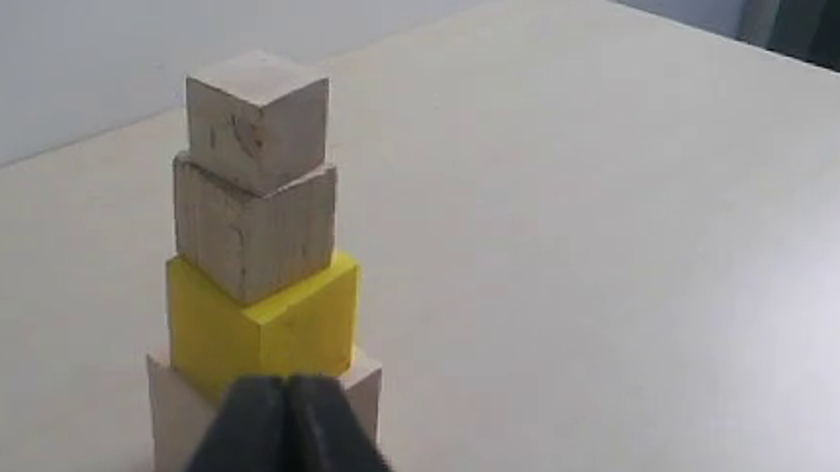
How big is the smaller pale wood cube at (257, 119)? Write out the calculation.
Physical size ≈ 5.8 cm
Edge pixels: (257, 51), (257, 192)
Size in the image = 192 − 51 = 141 px
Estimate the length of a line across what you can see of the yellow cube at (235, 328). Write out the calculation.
Physical size ≈ 8.2 cm
Edge pixels: (170, 330), (354, 326)
Size in the image = √((354 − 170)² + (330 − 326)²) = 184 px
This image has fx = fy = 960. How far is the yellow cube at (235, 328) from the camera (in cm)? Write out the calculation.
Distance = focal length × physical size ÷ size in the image = 960 × 8.2 ÷ 184 = 42.8 cm
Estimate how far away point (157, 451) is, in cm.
48.6
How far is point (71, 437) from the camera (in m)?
0.52
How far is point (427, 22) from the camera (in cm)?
103.1
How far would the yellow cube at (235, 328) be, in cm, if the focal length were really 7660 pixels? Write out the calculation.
Distance = focal length × physical size ÷ size in the image = 7660 × 8.2 ÷ 184 = 341.4 cm
